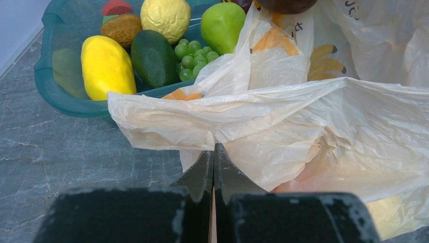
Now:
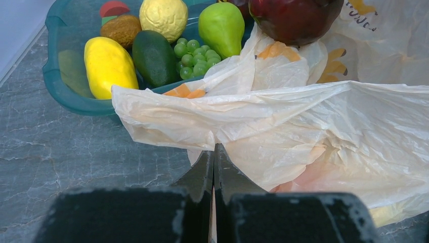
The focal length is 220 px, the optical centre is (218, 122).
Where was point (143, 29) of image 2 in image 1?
[144, 28]
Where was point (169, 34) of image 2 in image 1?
[170, 34]
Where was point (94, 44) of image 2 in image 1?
[91, 43]
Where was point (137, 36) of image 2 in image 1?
[136, 36]
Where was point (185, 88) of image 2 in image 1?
[181, 93]
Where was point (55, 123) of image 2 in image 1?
[49, 124]
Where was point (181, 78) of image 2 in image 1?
[180, 80]
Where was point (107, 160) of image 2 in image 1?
[100, 164]
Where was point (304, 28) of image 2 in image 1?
moved
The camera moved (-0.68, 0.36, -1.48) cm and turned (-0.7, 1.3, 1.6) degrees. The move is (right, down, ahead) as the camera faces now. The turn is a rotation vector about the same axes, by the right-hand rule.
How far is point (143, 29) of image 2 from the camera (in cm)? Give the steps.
In image 1: (144, 28)
Lens distortion: small
Without the rotation = (144, 28) rotated by (0.7, -1.3, -1.6) degrees = (135, 26)
Parallax in x = 135 - 143 = -8 px, too small to triangulate
Estimated depth: about 33.2 cm
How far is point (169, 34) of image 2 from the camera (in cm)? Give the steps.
In image 1: (170, 34)
Lens distortion: small
Without the rotation = (170, 34) rotated by (0.7, -1.3, -1.6) degrees = (162, 32)
Parallax in x = 162 - 169 = -7 px, too small to triangulate
Estimated depth: about 33.2 cm
